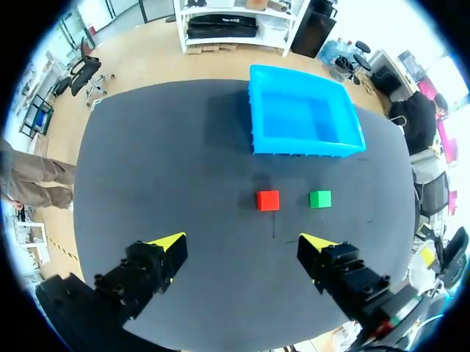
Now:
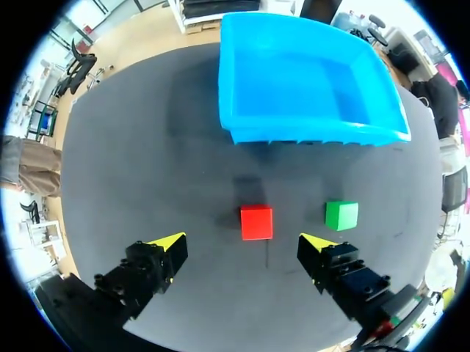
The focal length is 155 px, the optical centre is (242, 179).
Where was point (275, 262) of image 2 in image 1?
[280, 233]
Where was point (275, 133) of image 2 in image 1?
[280, 147]
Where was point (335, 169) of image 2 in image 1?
[315, 171]
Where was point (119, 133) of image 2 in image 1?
[158, 137]
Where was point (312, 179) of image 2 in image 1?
[300, 177]
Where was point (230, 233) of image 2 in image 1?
[249, 212]
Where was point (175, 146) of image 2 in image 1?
[211, 152]
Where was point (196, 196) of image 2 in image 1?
[226, 187]
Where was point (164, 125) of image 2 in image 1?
[202, 137]
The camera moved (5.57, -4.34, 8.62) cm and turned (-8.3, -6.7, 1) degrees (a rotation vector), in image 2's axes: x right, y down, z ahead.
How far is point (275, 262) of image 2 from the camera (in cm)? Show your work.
In image 1: (280, 233)
Lens distortion: too large to triangulate
Estimated depth ≈ 16.3 cm
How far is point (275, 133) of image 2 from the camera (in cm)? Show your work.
In image 1: (280, 147)
Lens distortion: small
With the camera's turn undone = (280, 147) rotated by (8.3, 6.7, -1) degrees = (301, 120)
Disparity in x = 301 - 275 = 26 px
Pixels from centre = 301 - 242 = 59 px
Depth = (focal length * move right - pixels from centre * move ahead) / disparity = (155 * 5.57 - 59 * 8.62) / 26 = (863.35 - 508.58) / 26 = 354.77 / 26 = 13.6 cm
